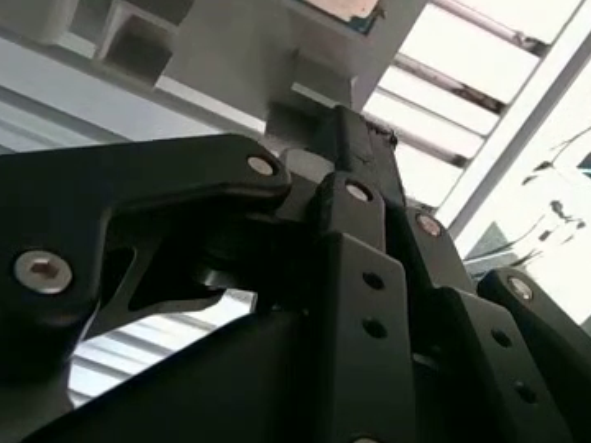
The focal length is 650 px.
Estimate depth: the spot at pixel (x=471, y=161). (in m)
0.387
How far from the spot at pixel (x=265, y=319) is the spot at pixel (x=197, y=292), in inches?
1.1
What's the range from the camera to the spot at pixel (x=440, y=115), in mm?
373
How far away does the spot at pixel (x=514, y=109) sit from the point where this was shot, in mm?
364
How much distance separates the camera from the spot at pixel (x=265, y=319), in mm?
91
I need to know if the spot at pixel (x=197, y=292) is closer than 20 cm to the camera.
Yes.
